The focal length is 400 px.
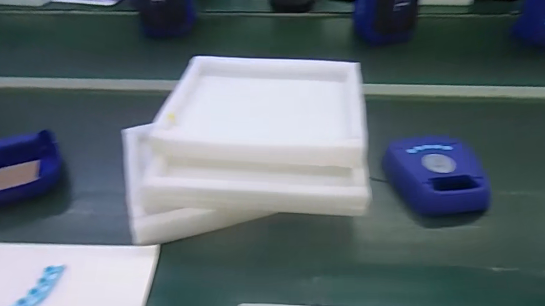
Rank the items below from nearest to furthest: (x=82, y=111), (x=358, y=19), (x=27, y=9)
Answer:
1. (x=82, y=111)
2. (x=358, y=19)
3. (x=27, y=9)

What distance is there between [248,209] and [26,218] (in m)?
0.485

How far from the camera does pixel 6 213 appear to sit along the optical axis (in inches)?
30.44

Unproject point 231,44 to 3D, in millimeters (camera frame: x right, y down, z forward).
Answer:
(-163, -431, 1574)

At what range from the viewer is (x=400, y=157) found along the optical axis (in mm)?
732

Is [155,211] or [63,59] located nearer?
[155,211]

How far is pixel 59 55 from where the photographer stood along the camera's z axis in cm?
148.4

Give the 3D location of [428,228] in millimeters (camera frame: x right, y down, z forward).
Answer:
(267, 130, 687)

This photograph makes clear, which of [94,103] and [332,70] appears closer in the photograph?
[332,70]

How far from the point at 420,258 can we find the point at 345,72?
37.4 cm

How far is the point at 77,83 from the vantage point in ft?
3.555

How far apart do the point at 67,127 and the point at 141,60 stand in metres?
0.594

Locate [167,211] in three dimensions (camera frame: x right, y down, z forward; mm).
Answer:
(-165, 93, 625)

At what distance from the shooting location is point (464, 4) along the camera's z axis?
1362mm

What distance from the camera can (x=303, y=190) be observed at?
0.654 m

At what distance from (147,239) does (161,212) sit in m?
0.046

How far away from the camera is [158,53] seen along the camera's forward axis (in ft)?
4.937

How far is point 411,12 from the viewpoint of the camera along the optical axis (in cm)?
115.8

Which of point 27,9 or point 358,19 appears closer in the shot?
point 358,19

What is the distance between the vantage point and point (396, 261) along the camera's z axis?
25.60 inches

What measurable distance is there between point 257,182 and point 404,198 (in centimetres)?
26.3

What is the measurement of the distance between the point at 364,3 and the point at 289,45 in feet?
1.651

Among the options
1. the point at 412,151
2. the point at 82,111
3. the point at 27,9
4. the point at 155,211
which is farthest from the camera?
the point at 27,9
